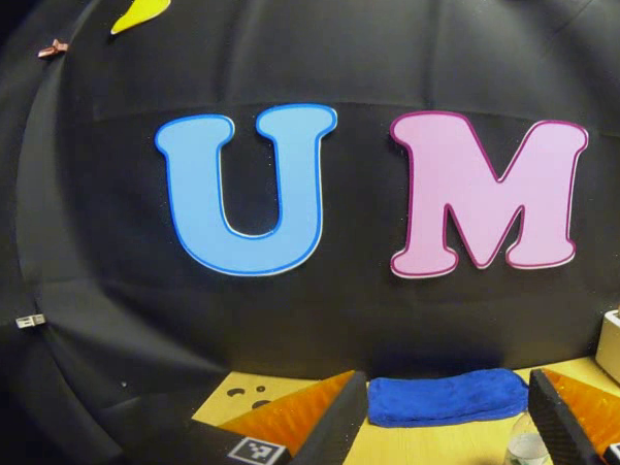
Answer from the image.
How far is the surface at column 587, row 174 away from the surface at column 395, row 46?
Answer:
42.0 centimeters.
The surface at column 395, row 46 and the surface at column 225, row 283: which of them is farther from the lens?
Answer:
The surface at column 225, row 283.
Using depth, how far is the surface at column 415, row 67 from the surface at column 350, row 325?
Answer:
53.0 centimeters.
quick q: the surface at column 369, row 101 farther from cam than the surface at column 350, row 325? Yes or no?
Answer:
No.
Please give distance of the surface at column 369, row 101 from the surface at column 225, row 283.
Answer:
44.0 centimeters.
